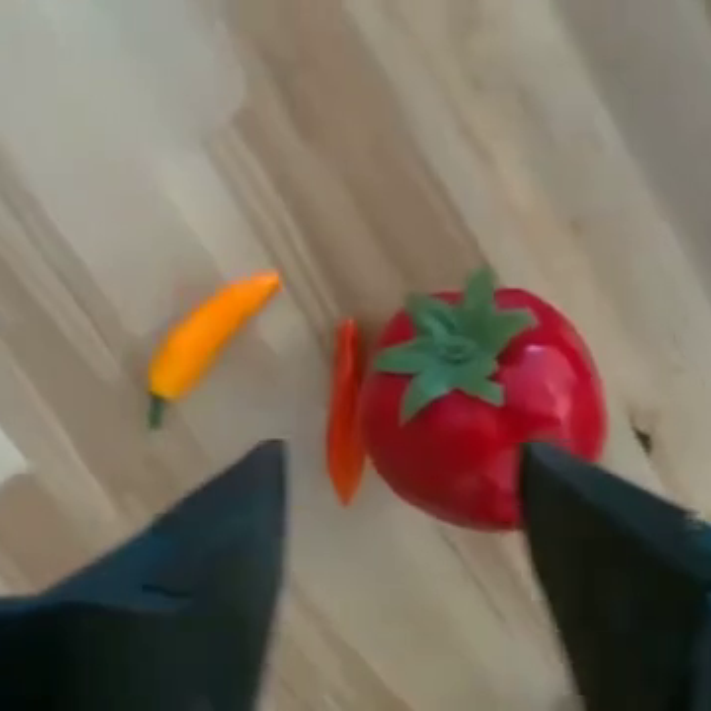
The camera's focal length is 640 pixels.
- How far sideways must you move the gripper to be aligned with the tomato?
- right: 20 mm
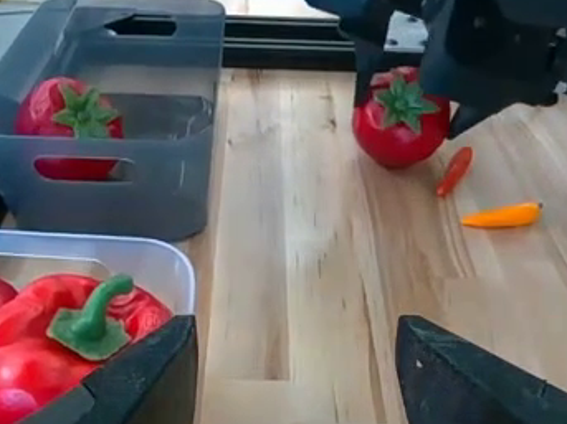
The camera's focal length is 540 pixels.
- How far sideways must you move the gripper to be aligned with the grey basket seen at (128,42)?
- left: 113 mm
